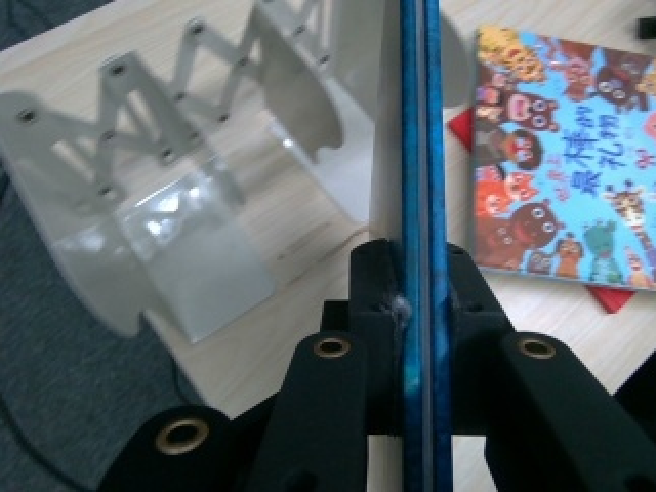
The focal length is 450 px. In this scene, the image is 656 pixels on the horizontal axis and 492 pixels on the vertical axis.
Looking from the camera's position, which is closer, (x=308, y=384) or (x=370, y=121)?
(x=308, y=384)

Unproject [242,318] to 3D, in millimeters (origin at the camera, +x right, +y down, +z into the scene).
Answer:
(-72, 63, 391)

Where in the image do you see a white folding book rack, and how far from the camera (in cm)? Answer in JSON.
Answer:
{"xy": [169, 185], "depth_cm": 41.6}

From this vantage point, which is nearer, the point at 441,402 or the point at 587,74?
the point at 441,402

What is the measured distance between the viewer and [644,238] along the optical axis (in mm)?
392

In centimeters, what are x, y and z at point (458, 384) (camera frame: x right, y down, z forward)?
(2.3, 2.5, 7.7)

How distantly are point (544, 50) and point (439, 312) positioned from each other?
479 millimetres

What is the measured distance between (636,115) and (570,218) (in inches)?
5.84

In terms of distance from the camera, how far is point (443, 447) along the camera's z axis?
0.234 feet

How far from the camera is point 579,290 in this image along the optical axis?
0.41m

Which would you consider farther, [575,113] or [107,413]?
[107,413]

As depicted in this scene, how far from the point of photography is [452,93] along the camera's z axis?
1.047ft

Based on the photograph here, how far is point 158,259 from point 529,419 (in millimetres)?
383

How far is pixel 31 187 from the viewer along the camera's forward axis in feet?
0.92

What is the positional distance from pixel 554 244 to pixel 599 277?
1.95 inches

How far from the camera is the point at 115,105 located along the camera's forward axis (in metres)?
0.30

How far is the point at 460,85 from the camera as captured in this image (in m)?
0.31

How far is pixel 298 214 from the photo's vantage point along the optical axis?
0.42 meters
